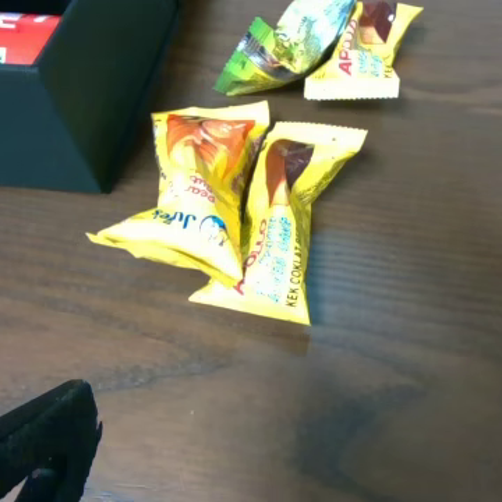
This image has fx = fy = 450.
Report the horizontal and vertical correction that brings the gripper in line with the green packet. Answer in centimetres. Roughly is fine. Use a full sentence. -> Depth aside, aligning with the green packet needs a move of 2 cm to the left and 7 cm up.
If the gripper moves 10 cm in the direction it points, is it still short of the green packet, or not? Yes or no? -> yes
